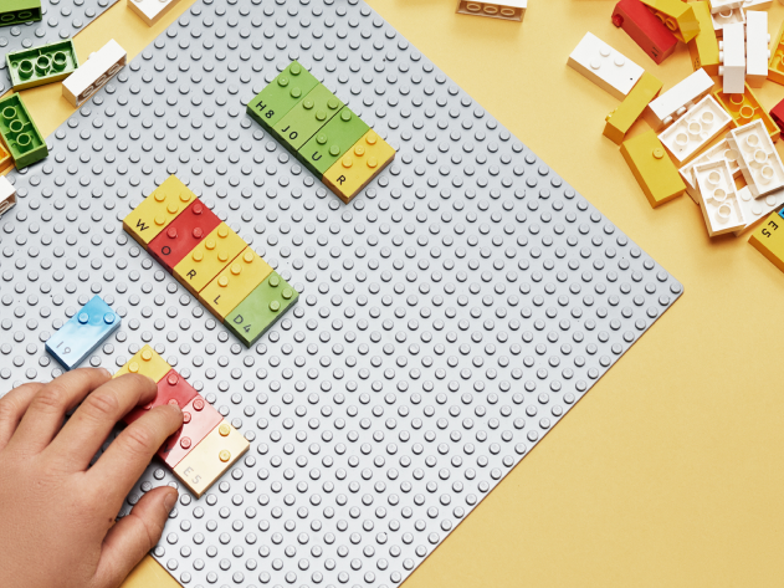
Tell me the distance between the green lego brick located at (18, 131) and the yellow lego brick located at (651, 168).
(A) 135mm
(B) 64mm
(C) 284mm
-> (C)
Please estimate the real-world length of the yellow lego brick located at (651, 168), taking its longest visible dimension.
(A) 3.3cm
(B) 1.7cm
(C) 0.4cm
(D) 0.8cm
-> (A)
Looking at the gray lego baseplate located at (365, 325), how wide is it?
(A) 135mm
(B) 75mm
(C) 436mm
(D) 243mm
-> (D)
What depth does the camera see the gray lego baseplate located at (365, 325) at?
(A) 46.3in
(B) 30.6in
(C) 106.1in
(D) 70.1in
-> (B)
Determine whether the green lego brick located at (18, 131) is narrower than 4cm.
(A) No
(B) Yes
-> (B)
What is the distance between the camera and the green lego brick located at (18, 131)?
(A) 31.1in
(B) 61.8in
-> (A)
